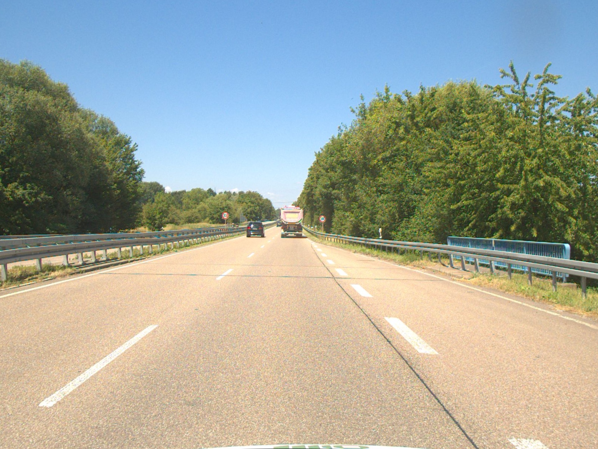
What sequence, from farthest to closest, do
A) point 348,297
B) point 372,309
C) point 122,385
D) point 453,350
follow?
1. point 348,297
2. point 372,309
3. point 453,350
4. point 122,385

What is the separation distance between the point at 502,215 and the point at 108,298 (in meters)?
18.8

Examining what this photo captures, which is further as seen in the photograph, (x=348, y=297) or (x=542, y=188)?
(x=542, y=188)

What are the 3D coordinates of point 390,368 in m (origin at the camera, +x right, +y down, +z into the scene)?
(1.00, 1.49, 6.60)

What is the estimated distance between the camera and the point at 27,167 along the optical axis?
171ft

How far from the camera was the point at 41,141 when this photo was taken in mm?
58666

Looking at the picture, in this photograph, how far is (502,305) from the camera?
498 inches

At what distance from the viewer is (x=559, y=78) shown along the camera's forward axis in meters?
26.8

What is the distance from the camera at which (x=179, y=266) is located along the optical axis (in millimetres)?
21937

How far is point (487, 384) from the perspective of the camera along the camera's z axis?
20.1 feet

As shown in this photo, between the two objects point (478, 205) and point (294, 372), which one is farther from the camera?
point (478, 205)

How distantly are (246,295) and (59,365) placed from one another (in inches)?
272

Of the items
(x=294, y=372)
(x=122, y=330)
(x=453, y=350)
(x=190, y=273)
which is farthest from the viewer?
(x=190, y=273)

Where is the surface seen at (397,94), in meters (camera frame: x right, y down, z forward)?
(6.35, -7.98, 39.04)

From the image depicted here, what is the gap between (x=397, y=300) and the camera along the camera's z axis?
13.0 m

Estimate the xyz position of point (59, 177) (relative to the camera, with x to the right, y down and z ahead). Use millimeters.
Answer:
(-22347, -4194, 55975)

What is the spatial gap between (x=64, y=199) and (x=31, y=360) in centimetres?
5998

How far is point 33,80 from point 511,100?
4406cm

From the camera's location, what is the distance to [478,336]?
8896 millimetres

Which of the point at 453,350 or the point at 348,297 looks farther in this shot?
the point at 348,297

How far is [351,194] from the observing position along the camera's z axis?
45342mm

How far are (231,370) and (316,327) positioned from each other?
304 cm

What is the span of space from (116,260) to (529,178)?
1676 centimetres
